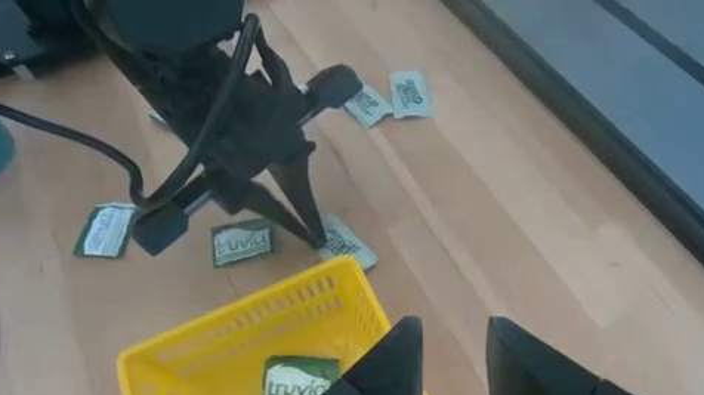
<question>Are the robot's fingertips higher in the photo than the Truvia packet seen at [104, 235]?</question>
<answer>No</answer>
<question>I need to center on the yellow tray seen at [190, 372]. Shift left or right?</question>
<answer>Left</answer>
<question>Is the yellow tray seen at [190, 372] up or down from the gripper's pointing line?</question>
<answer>Down</answer>
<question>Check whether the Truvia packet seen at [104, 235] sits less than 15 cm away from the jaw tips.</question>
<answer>No</answer>
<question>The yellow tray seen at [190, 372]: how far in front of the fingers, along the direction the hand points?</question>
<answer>About 0.170 m</answer>
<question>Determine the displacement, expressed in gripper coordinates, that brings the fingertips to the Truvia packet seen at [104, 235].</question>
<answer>0.250 m to the left, 0.057 m down, 0.269 m forward</answer>
